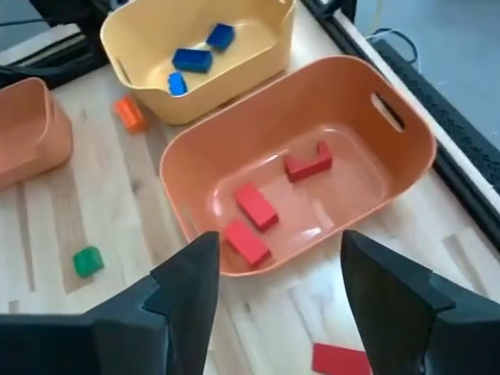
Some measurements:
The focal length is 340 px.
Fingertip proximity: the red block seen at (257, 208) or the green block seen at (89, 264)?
That would be the red block.
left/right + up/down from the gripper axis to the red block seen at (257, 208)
You'd move 0.3 inches right and 4.7 inches down.
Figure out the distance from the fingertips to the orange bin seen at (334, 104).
I estimate 15.5 inches.
